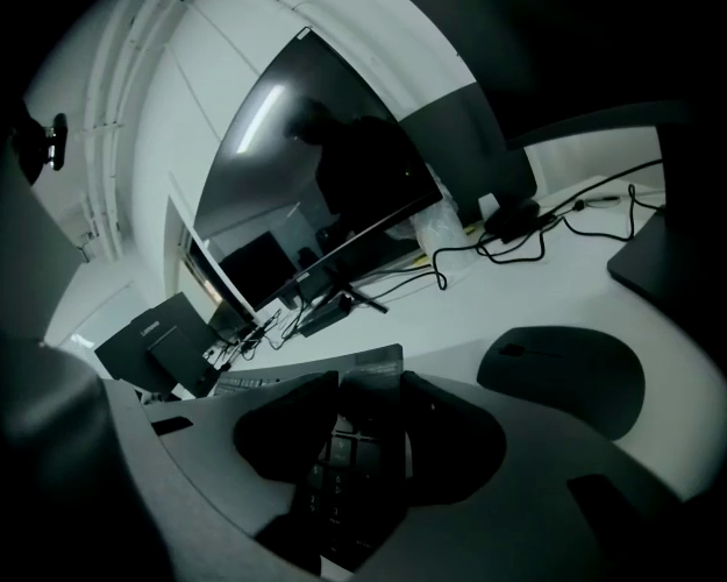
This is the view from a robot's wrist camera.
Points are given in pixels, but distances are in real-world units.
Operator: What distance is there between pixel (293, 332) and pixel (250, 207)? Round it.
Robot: 0.32 m.
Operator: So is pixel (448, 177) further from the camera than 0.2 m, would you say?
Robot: Yes.
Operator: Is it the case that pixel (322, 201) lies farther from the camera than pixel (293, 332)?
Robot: No.
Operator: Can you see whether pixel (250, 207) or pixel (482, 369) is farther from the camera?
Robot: Pixel (250, 207).
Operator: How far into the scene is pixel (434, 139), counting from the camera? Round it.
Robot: 0.24 m.
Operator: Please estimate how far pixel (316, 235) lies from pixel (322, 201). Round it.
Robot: 0.06 m.
